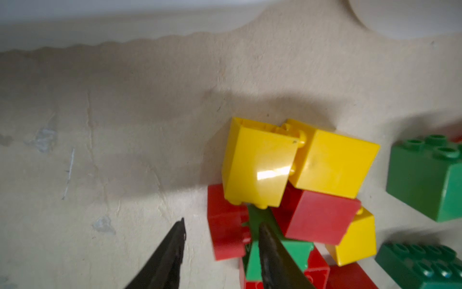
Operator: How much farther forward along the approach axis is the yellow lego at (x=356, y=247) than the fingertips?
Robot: 16 mm
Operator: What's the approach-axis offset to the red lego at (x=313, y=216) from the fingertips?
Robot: 7 mm
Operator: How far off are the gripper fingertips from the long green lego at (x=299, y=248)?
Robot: 54 mm
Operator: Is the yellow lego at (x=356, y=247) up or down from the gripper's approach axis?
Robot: down
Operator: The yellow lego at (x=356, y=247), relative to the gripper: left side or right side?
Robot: right
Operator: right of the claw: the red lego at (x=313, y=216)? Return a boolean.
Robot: true
